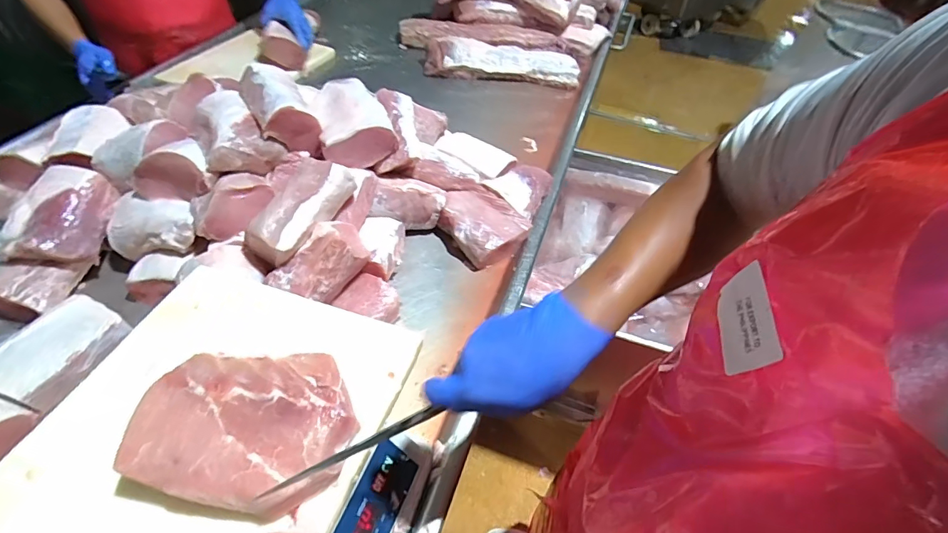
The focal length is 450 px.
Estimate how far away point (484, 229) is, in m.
0.83
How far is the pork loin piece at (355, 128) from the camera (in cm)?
78.9
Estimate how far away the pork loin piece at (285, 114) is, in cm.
76.5
